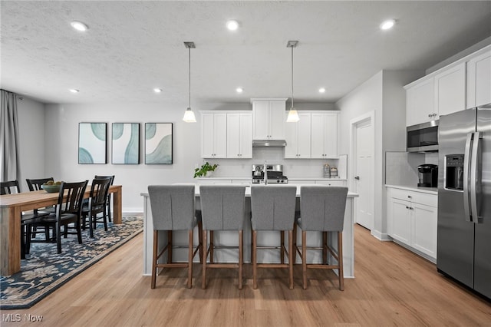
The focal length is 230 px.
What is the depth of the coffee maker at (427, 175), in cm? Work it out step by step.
Endpoints: (427, 163), (427, 187)
True size ≈ 33.7 cm
Size in the image = 187 - 163 = 24 px
Distance = focal length * true size / size in the image = 230 * 33.7 / 24 = 323.0 cm
